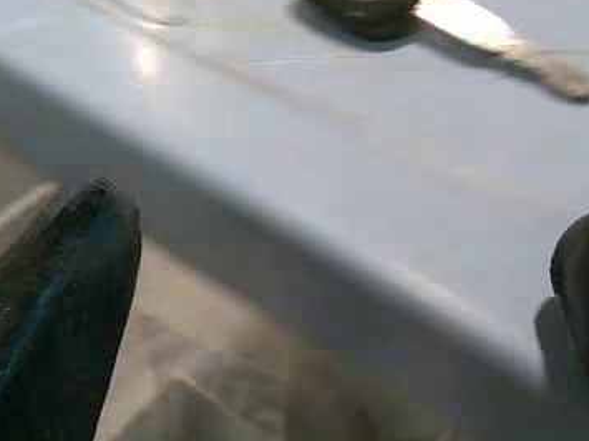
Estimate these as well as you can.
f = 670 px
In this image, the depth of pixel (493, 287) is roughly 0.11 metres.
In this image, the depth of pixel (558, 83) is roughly 0.15 metres.
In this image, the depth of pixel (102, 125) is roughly 0.15 metres.
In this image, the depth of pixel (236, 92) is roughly 0.15 metres.
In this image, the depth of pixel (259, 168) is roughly 0.14 metres.
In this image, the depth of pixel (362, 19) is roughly 0.16 metres.
